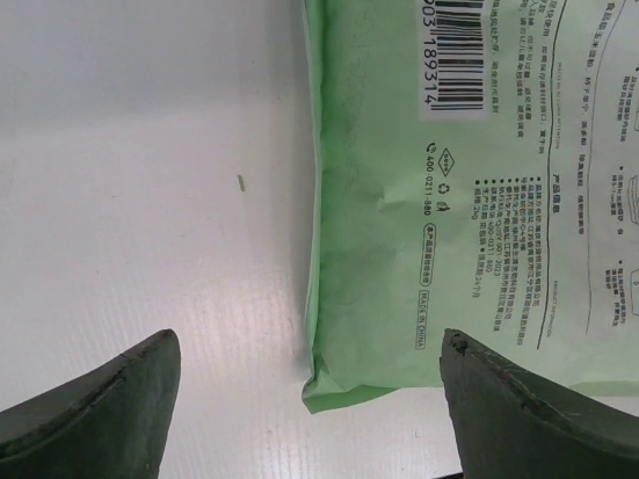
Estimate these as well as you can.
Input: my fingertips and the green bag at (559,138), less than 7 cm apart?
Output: no
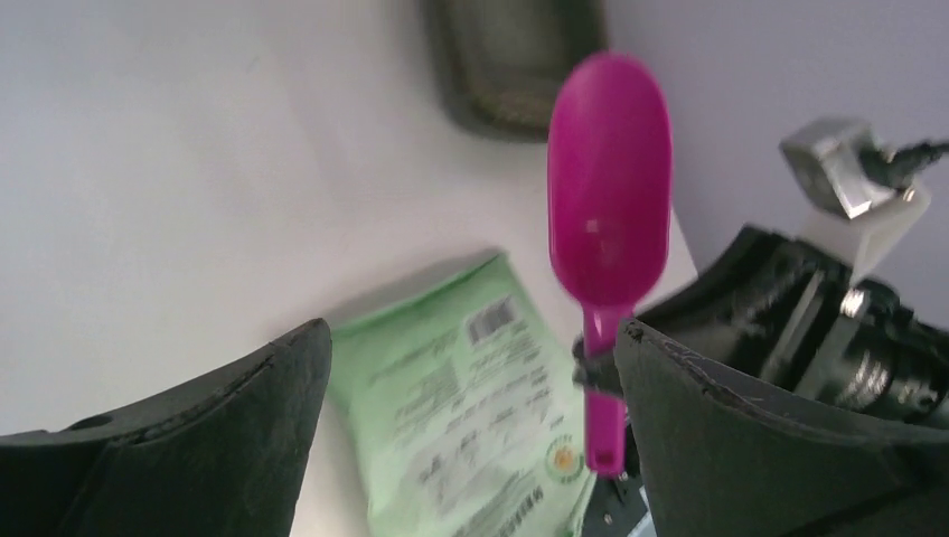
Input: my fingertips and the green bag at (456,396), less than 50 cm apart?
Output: yes
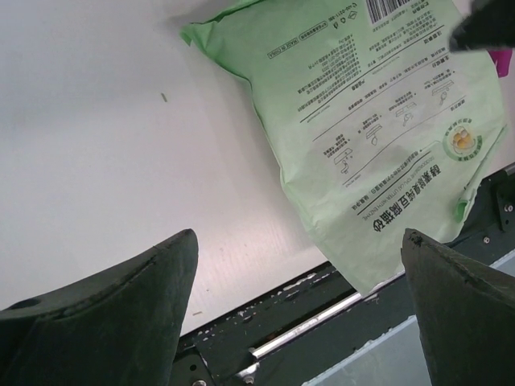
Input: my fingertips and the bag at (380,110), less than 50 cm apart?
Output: yes
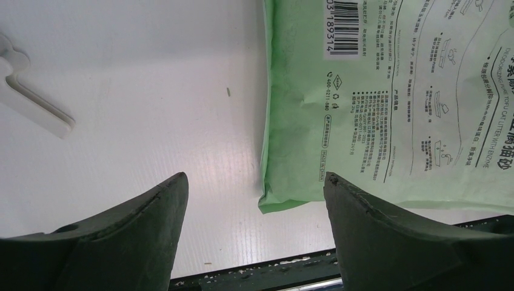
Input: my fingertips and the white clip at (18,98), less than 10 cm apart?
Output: no
